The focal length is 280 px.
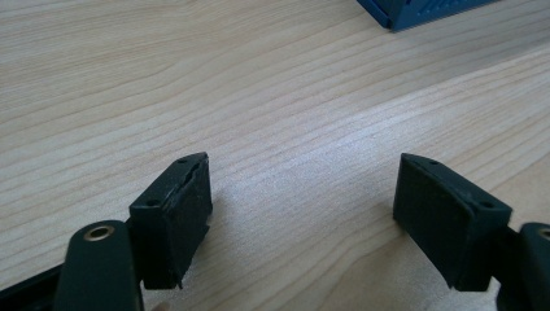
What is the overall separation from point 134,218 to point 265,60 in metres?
0.107

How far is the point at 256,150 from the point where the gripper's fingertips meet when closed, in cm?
2.0

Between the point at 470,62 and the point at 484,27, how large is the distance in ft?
0.107

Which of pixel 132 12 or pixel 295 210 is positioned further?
pixel 132 12

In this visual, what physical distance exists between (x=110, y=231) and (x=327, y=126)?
91 mm

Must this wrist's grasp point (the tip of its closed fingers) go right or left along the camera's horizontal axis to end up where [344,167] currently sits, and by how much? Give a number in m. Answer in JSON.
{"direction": "right", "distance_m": 0.018}

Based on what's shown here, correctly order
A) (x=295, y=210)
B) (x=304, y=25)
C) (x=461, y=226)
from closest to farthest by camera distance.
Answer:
(x=461, y=226) → (x=295, y=210) → (x=304, y=25)

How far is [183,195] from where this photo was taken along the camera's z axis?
7.3cm

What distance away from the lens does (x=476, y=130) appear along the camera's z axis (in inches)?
4.84

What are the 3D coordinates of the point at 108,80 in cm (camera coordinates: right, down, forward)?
(-8.3, -3.7, 13.9)

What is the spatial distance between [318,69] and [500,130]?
8.6 cm

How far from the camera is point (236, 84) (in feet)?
0.448

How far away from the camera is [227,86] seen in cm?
13.6

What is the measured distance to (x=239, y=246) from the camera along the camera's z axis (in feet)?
0.325

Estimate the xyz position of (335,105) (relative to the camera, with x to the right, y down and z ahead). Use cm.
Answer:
(2.8, -2.3, 13.0)

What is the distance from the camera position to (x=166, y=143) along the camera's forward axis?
12.0cm

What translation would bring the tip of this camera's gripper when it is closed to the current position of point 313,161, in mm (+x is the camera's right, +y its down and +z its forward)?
(6, -5, 2)

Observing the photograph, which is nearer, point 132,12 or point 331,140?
point 331,140

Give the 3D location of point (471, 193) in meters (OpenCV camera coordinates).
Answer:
(0.043, 0.008, 0.062)

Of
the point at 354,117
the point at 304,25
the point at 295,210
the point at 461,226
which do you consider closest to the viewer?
the point at 461,226

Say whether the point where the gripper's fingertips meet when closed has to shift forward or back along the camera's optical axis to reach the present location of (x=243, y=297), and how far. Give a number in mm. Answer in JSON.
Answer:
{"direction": "back", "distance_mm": 23}

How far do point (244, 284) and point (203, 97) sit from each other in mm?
84

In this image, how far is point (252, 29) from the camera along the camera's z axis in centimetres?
15.7

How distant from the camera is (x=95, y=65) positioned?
5.67 inches

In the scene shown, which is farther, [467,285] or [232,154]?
[232,154]

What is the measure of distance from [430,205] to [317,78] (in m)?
0.087

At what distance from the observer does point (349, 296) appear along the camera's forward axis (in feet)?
0.299
